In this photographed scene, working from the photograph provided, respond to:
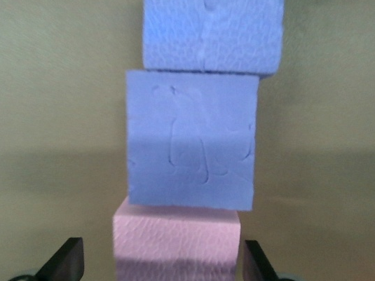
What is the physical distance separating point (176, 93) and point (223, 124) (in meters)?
0.026

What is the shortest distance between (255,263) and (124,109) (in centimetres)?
12.0

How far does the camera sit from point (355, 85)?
0.174m

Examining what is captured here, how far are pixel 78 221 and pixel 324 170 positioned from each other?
17.5 cm

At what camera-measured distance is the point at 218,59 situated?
4.75 inches

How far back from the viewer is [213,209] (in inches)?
5.53

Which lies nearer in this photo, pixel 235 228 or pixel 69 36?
pixel 235 228

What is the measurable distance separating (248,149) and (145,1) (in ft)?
0.255

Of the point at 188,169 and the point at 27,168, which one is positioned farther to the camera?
the point at 27,168

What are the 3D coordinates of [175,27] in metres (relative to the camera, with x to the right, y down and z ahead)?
(-0.005, -0.048, 0.118)

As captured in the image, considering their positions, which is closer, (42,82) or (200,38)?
(200,38)

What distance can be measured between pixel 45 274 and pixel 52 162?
9.1 centimetres

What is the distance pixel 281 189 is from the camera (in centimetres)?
18.5

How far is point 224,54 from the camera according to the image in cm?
12.0

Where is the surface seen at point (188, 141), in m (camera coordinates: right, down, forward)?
(0.000, 0.001, 0.124)

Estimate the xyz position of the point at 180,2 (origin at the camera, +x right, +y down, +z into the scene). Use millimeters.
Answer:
(-3, -58, 116)

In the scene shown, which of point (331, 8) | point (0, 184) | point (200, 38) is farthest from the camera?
point (0, 184)

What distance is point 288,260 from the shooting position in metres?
0.192

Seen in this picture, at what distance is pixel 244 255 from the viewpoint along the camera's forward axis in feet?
0.478

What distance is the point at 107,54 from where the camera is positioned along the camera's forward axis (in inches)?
6.88

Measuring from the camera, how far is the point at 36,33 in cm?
17.4

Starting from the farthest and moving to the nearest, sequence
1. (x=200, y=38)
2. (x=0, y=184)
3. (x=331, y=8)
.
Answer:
1. (x=0, y=184)
2. (x=331, y=8)
3. (x=200, y=38)

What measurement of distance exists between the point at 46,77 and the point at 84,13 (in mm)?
48
